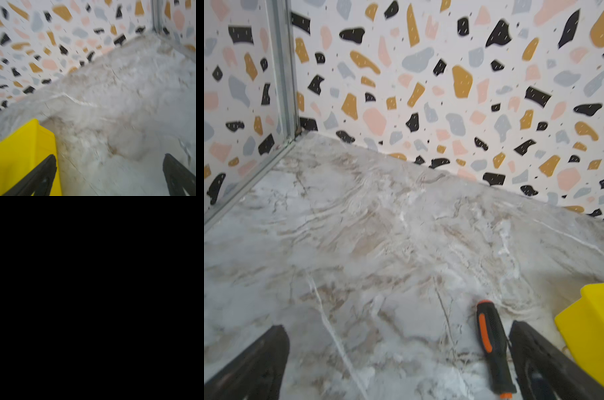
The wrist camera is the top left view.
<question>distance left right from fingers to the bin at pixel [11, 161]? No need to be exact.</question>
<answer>left by 11 inches</answer>
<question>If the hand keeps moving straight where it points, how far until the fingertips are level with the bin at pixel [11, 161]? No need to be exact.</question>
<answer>about 5 inches</answer>
